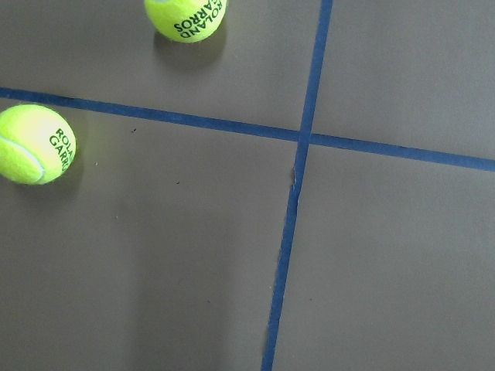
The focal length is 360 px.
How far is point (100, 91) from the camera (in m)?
0.34
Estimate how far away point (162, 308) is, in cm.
33.8
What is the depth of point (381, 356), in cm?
32.5
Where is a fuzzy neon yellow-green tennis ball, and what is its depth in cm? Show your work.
Pixel: (36, 137)
Edge pixels: (37, 105), (37, 184)
Apparent size = 184 - 105 = 79 px
True size: about 6.6 cm
Depth = focal length * true size / apparent size = 360 * 6.6 / 79 = 30.1 cm
